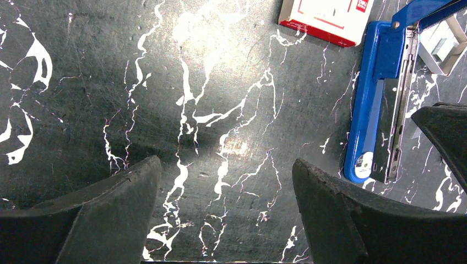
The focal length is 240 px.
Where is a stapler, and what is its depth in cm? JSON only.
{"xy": [391, 39], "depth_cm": 19.2}
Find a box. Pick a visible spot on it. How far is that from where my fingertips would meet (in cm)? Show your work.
Where the fingertips would meet: at (225, 162), depth ~ 14.9 cm
Box: at (331, 19), depth ~ 17.4 cm
Forward = object depth - fingertip depth = 17.4 - 14.9 = 2.5 cm
Right of the fingertips ~ 7.8 cm
Down from the fingertips ~ -10.3 cm
Distance = sqrt(forward**2 + right**2 + down**2) = sqrt(2.5**2 + 7.8**2 + (-10.3)**2) = 13.2 cm
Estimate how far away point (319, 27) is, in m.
0.174
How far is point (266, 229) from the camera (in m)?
0.228
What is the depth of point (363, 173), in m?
0.239
